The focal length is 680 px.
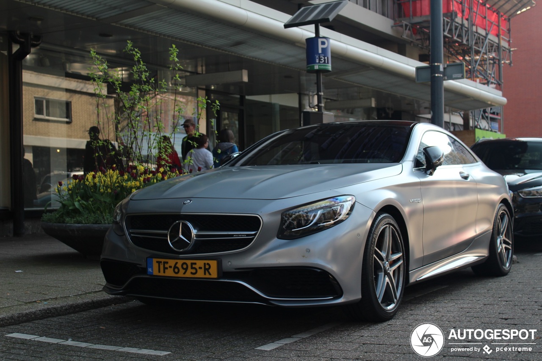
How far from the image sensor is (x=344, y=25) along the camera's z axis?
2211 centimetres

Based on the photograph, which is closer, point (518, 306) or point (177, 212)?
point (177, 212)

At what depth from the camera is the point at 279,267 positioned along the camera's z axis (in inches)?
159

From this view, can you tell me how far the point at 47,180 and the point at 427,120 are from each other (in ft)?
73.1

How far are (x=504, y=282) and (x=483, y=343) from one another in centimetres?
259

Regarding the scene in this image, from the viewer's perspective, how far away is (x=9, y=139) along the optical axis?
459 inches

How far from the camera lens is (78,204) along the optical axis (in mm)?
7543

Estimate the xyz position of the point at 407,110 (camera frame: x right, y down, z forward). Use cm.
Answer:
(540, -278, 2673)

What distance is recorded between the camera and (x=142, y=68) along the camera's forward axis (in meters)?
8.80

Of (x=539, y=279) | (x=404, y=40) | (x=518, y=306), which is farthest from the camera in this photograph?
(x=404, y=40)

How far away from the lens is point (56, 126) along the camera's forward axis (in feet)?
41.1

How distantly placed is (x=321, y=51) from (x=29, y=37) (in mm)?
5064

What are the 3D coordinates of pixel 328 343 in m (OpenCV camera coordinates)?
(0.35, 0.99, 4.08)

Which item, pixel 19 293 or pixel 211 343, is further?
pixel 19 293

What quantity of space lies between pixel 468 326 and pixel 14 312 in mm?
3206

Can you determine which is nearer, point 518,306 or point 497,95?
point 518,306

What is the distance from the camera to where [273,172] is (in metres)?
4.93

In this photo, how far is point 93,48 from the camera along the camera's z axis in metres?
12.9

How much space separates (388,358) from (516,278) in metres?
3.43

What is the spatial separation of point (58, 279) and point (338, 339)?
3.23 m

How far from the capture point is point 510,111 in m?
57.6

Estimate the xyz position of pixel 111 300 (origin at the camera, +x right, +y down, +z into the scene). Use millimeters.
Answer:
(-1315, 986, 5559)

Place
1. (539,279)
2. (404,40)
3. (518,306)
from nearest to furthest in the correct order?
(518,306) → (539,279) → (404,40)
